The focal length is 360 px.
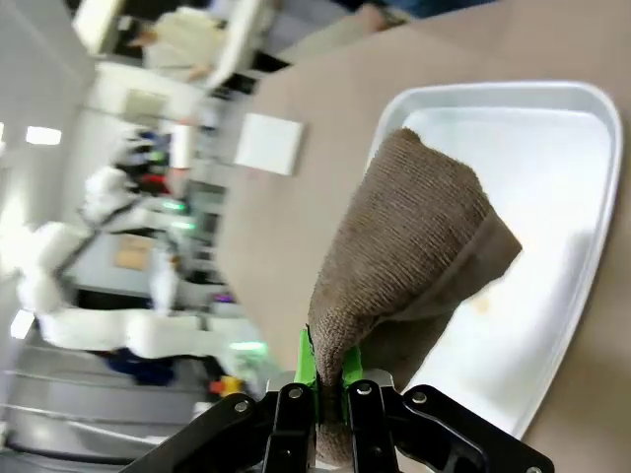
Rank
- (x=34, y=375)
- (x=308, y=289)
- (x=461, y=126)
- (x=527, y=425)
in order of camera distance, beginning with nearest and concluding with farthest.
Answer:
1. (x=527, y=425)
2. (x=461, y=126)
3. (x=308, y=289)
4. (x=34, y=375)

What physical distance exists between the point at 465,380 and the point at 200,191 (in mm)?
2330

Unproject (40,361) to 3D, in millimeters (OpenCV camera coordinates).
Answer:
(-3216, 1372, 3200)

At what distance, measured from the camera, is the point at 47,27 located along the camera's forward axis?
2.37m

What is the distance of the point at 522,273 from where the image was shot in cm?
27.0

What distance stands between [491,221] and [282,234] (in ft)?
1.98

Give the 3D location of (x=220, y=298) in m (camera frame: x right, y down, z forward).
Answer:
(-0.714, 0.406, 2.637)

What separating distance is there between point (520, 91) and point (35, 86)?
13.715ft

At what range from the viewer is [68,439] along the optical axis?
8.077 ft

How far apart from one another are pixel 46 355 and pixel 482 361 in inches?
185.75

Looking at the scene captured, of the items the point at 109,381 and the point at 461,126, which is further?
the point at 109,381

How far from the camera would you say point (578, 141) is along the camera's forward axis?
0.23 meters

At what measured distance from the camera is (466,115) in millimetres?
341

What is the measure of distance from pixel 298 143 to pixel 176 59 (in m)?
1.80

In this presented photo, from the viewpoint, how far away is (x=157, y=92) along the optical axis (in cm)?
465.7

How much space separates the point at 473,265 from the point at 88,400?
417.7cm

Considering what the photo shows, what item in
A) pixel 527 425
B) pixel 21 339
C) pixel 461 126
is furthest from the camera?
pixel 21 339

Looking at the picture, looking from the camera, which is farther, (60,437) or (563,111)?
(60,437)

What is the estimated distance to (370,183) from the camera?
12.3 cm

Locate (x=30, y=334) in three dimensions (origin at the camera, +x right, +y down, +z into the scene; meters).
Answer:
(-3.649, 1.157, 3.485)

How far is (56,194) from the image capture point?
443.8 centimetres

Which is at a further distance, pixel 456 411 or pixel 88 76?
pixel 88 76

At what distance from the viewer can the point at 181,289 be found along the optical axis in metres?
2.49
